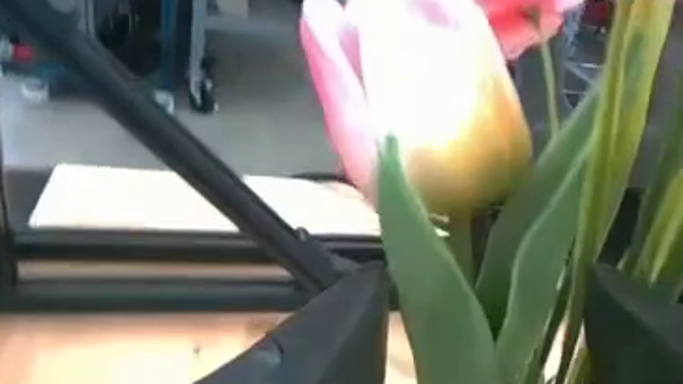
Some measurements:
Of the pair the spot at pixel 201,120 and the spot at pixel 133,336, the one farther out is the spot at pixel 201,120.
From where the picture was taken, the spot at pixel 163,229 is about 49.0 centimeters away.
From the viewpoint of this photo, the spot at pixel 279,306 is 45.8 centimeters away.
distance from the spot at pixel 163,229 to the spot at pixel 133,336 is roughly 9.3 centimeters
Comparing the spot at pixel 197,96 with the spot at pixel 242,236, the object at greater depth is the spot at pixel 197,96.
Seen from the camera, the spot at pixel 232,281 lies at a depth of 45.8 centimeters.
